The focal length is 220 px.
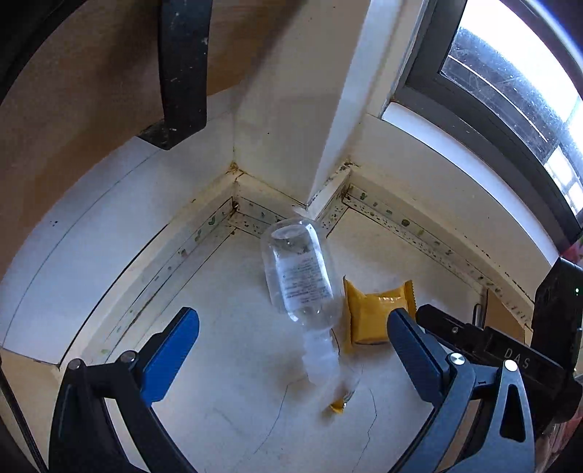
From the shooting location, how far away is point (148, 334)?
15.9 cm

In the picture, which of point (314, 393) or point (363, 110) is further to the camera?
point (363, 110)

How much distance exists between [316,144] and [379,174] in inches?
5.10

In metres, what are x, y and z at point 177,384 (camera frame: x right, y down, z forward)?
(-0.093, 0.115, 0.144)

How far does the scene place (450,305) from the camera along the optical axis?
0.731ft

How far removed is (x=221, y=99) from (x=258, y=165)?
75 millimetres

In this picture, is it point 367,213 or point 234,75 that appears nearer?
point 234,75

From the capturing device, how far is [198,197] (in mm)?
195

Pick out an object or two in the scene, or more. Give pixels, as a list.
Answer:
- clear plastic bottle [299,269]

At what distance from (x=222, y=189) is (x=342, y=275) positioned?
14.8 centimetres

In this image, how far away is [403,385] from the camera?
0.168 meters

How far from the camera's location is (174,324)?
8.9 cm

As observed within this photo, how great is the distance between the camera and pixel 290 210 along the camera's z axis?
0.209 meters

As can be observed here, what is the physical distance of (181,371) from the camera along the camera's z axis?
0.494 ft

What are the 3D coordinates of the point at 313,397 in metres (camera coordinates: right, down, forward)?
(0.020, 0.127, 0.157)

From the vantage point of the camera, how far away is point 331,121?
0.135 m

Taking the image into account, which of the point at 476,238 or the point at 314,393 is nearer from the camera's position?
the point at 314,393

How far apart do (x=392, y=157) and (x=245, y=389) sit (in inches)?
10.89
